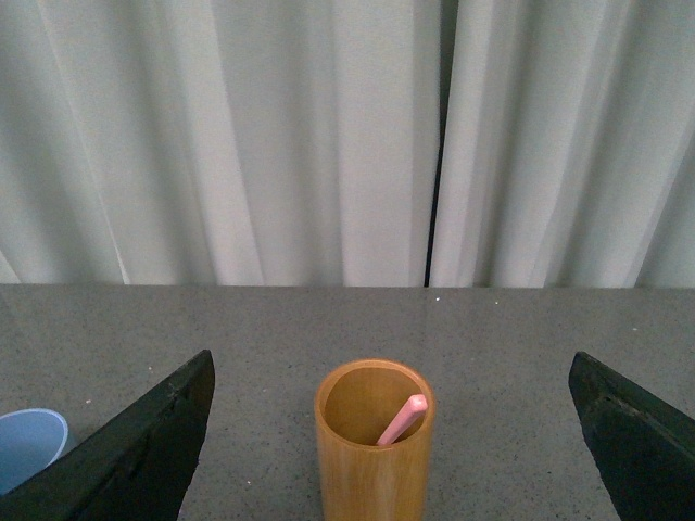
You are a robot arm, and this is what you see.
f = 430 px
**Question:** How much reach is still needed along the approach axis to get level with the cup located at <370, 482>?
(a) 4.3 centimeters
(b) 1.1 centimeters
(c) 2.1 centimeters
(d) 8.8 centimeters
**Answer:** d

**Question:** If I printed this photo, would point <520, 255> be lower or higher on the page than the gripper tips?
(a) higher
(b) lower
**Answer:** a

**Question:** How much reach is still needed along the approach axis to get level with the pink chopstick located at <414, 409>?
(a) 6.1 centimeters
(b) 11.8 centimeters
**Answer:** a

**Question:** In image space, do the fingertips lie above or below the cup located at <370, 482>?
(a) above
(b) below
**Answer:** a

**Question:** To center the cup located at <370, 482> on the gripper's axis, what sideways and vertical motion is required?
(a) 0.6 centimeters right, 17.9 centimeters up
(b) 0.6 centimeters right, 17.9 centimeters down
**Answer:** b

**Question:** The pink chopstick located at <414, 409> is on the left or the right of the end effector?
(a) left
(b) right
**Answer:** b

